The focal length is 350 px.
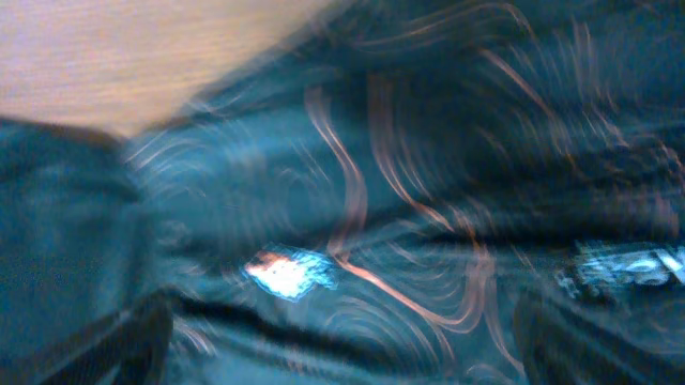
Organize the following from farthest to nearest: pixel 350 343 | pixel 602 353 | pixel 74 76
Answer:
pixel 74 76, pixel 350 343, pixel 602 353

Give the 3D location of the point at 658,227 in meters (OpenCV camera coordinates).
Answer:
(0.220, 0.025, 0.236)

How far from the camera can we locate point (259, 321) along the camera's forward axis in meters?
0.244

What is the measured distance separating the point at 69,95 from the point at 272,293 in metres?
0.216

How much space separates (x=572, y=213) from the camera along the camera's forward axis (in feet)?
0.787

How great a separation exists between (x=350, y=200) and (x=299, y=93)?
0.087 meters

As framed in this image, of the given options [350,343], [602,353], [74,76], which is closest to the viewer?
[602,353]

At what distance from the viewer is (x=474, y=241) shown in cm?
24.1

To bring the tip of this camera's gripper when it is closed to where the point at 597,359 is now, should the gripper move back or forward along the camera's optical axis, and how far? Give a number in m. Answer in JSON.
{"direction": "back", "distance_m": 0.029}

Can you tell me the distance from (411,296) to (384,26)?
196 mm

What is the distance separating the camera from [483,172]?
0.245 meters

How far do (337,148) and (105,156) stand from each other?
0.174 meters

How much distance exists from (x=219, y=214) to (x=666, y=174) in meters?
0.314

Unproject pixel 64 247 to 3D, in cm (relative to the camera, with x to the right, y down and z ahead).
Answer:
(-20.3, 4.2, 25.4)

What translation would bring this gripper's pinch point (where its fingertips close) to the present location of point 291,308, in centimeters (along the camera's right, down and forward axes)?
(-3.3, 4.8, 14.9)

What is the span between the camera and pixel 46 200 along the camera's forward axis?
10.12 inches

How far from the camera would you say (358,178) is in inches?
9.77

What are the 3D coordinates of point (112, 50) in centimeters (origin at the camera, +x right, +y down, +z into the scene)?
(-17.3, -10.7, 26.3)

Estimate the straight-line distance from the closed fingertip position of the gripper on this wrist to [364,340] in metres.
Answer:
0.161

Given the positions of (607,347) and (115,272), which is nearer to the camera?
(607,347)

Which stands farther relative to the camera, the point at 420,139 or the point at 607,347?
the point at 420,139

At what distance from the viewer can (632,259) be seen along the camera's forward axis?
23.6 centimetres

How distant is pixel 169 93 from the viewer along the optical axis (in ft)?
0.849

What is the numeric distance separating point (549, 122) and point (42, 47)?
38.5 cm

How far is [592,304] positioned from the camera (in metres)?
0.235

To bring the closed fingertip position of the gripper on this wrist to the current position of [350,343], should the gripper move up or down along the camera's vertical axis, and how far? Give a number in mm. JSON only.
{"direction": "down", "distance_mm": 71}

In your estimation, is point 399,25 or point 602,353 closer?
point 602,353
